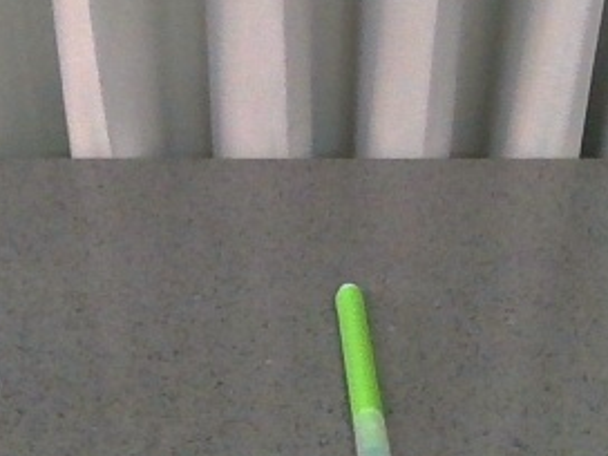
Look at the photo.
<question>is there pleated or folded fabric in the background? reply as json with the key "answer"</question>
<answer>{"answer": "yes"}</answer>
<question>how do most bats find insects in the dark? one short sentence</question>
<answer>they use echolocation, making sounds and listening for the echoes.</answer>
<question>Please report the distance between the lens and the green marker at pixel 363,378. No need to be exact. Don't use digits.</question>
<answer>forty-six centimetres</answer>
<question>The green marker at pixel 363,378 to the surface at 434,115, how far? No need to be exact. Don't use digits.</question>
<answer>twenty-six centimetres</answer>
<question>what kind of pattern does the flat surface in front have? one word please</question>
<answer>speckled</answer>
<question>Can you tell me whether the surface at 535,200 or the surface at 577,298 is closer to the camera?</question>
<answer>the surface at 577,298</answer>
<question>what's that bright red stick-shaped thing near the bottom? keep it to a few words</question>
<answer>it's bright green, not red, and looks like a marker</answer>
